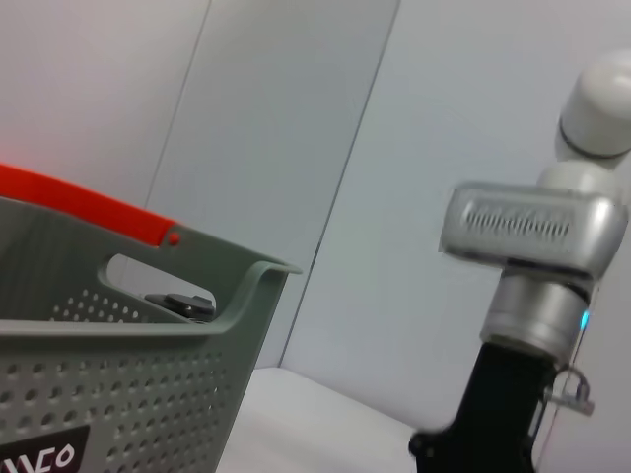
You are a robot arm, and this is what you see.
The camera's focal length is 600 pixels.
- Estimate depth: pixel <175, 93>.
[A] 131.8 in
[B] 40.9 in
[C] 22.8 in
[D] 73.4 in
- C
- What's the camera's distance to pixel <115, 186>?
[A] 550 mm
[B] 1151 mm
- A
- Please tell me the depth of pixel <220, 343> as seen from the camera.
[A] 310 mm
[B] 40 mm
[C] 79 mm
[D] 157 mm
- A
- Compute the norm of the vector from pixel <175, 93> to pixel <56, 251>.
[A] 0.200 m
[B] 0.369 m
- A
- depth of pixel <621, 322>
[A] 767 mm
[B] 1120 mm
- A
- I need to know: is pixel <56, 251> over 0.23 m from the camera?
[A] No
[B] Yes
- B
